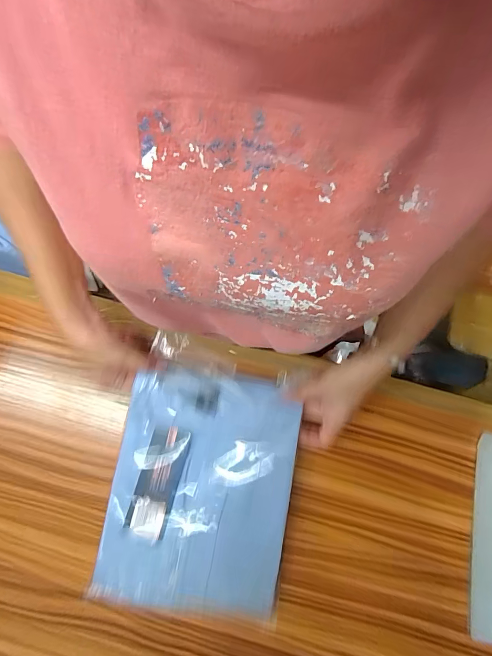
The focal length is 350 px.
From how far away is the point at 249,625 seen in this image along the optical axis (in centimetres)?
38.7

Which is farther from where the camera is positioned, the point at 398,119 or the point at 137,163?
the point at 137,163

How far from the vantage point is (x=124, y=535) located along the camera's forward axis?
15.55 inches

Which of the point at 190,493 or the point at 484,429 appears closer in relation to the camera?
the point at 190,493

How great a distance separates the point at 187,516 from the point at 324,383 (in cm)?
21.5

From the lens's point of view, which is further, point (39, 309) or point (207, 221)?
point (39, 309)

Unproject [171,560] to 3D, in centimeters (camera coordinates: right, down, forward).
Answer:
(-8.3, 25.9, 39.0)

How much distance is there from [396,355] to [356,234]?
0.666ft

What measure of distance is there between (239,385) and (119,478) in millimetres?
175

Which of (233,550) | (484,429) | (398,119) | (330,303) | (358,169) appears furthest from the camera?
(484,429)

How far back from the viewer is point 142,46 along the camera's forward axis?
0.469 ft

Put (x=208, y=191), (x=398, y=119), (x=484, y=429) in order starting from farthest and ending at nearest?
(x=484, y=429) → (x=208, y=191) → (x=398, y=119)

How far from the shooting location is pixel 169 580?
388 millimetres

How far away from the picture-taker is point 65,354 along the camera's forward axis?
18.58 inches

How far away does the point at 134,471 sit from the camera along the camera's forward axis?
0.405 m

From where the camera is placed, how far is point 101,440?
1.463ft

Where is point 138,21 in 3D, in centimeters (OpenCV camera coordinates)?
(-4.2, -11.9, 13.6)

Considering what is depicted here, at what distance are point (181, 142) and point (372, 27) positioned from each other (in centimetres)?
9.4

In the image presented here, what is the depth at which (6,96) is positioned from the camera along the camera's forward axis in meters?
0.163

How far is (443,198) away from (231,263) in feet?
0.380

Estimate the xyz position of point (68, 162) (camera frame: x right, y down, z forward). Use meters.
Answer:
(-0.091, -0.085, 0.179)

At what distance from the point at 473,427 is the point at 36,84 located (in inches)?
21.69

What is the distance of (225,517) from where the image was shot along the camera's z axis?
1.301 ft
